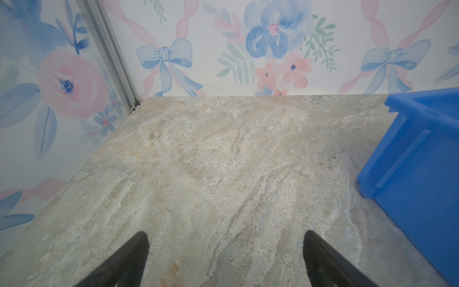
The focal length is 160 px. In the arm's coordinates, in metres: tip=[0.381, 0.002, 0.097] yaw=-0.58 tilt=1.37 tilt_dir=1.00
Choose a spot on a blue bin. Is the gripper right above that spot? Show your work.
Blue bin: at (408, 176)
Where the gripper would land: (230, 285)
Error right in the image ≈ 0.182 m
Error up in the image ≈ 0.065 m
Image right, in the arm's axes = (cos(yaw), sin(yaw)) = (cos(-0.58), sin(-0.58)) = (0.836, -0.548)
Image up, in the arm's axes = (-sin(yaw), cos(yaw)) = (0.548, 0.836)
Move = error right × image right + error up × image up = 0.182 × (0.836, -0.548) + 0.065 × (0.548, 0.836) = (0.188, -0.045) m
Goal = tip + move = (0.381, 0.002) + (0.188, -0.045) = (0.569, -0.043) m
Distance to move = √(0.188² + (-0.045)²) = 0.193 m
Lined up (within 0.02 m)? 0.193 ≥ 0.02, so no
